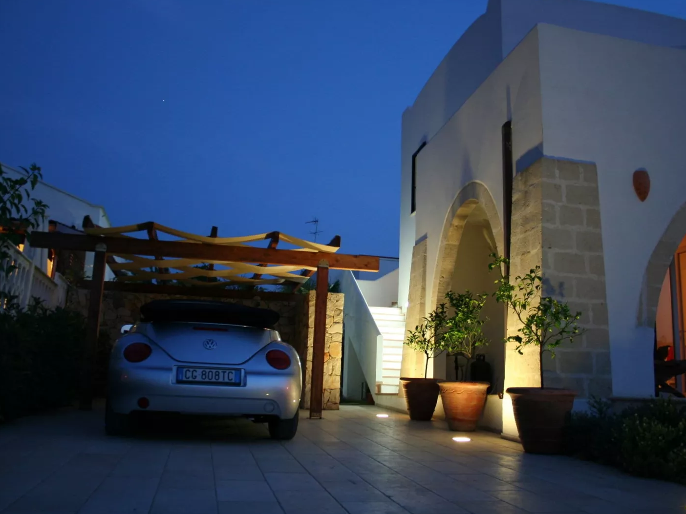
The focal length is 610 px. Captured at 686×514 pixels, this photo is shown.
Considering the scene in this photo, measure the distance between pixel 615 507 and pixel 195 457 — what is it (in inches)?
112

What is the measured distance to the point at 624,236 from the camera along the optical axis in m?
6.68

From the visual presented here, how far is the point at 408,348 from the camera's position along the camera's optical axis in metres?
10.1

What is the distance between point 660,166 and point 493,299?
4270mm

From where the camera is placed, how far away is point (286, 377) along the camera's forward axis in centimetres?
535

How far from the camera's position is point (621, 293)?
656cm

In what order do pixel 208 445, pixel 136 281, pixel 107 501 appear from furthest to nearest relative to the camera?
pixel 136 281
pixel 208 445
pixel 107 501

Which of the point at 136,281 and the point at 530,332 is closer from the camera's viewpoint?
the point at 530,332

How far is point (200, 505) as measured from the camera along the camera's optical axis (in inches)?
116

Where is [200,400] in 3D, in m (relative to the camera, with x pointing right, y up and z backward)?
(-1.19, -1.20, -5.09)

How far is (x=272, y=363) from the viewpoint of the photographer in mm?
5372

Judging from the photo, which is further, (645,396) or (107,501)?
(645,396)

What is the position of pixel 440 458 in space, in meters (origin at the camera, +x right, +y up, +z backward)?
(0.80, -1.65, -4.96)

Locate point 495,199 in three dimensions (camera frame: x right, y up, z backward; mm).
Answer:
(1954, 737, -7784)

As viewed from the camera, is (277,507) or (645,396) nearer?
(277,507)

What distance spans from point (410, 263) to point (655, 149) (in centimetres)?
671

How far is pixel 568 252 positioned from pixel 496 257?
35.2 inches

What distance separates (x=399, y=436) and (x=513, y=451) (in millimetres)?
1299

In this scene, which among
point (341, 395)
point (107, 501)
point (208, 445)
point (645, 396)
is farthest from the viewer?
point (341, 395)

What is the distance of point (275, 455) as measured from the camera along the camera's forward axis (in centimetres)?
478

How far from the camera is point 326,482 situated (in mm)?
3701

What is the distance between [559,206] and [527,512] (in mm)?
4044

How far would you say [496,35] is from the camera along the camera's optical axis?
11.4 meters
